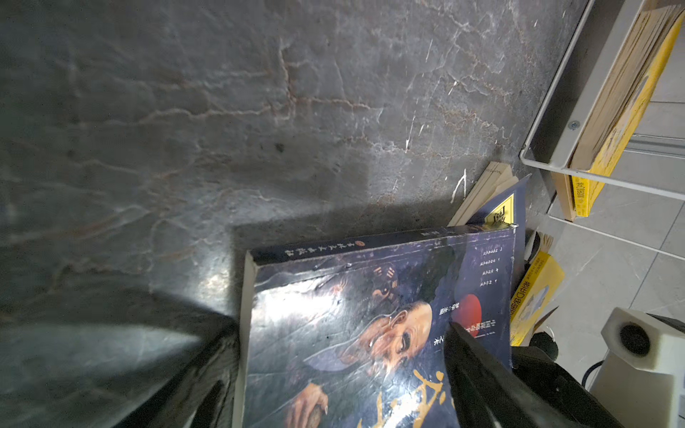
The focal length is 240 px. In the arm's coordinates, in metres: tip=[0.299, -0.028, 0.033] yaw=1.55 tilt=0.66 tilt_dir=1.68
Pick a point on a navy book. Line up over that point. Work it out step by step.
Navy book: pixel (350, 308)
Spot straight below the gripper: (330, 330)
Error right in the image ~ 0.011 m
Error up in the image ~ 0.004 m
Image right, in the arm's axes = (cos(yaw), sin(yaw)) = (cos(1.55), sin(1.55)) = (0.021, 1.000)
Image up, in the arm's axes = (-sin(yaw), cos(yaw)) = (-1.000, 0.021)
Move = error right * image right + error up * image up = 0.011 * (0.021, 1.000) + 0.004 * (-1.000, 0.021) = (-0.004, 0.011) m
Target = tip + move = (0.299, -0.028) + (-0.004, 0.011) = (0.295, -0.017) m
Length of the move = sqrt((-0.004)**2 + 0.011**2) = 0.012 m
Lined up already (within 0.02 m)? 0.012 < 0.02, so yes
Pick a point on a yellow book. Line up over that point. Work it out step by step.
Yellow book: pixel (543, 278)
Spot straight below the gripper: (330, 330)
Error right in the image ~ 0.318 m
Error up in the image ~ -0.116 m (as if seen from straight overhead; perspective puts the point's pixel above the landing spot)
Image right, in the arm's axes = (cos(yaw), sin(yaw)) = (cos(1.55), sin(1.55)) = (0.021, 1.000)
Image up, in the arm's axes = (-sin(yaw), cos(yaw)) = (-1.000, 0.021)
Move = error right * image right + error up * image up = 0.318 * (0.021, 1.000) + (-0.116) * (-1.000, 0.021) = (0.123, 0.316) m
Target = tip + move = (0.299, -0.028) + (0.123, 0.316) = (0.422, 0.288) m
Length of the move = sqrt(0.123**2 + 0.316**2) = 0.339 m
Lined up already (within 0.02 m)? 0.339 >= 0.02, so no
